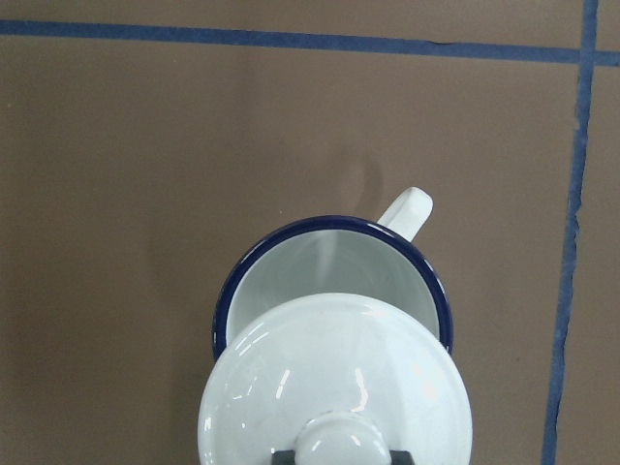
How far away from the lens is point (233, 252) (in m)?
0.301

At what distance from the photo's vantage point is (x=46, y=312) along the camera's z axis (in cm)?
30.4

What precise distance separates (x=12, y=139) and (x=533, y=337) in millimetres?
373

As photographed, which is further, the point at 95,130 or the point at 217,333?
the point at 95,130

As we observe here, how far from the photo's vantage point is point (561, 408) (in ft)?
0.998

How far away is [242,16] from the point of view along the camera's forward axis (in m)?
0.293

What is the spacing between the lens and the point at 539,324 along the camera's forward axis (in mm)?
302

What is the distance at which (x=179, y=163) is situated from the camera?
298mm

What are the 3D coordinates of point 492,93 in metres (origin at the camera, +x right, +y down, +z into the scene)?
(0.118, -0.092, 0.293)

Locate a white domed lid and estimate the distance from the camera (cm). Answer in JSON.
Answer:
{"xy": [334, 372], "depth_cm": 15.1}

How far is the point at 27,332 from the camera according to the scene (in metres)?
0.305

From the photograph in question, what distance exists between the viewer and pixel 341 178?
29.7cm

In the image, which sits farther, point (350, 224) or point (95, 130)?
point (95, 130)

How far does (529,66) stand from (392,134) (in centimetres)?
9.8

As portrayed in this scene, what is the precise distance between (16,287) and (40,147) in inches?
3.75

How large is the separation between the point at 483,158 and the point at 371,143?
74mm

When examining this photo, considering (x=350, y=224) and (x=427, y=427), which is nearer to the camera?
(x=427, y=427)

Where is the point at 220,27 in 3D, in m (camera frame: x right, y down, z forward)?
(-0.059, -0.135, 0.293)
